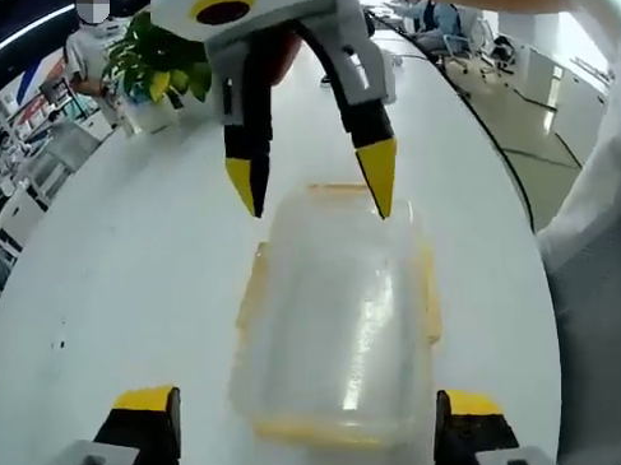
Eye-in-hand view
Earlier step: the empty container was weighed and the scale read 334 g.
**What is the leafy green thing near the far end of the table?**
A potted plant

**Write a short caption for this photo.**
Robot gripper above a clear container

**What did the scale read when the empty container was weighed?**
The scale read 334 g.

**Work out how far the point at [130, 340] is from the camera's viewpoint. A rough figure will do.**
23 centimeters

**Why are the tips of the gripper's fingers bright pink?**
They're yellow, not pink.

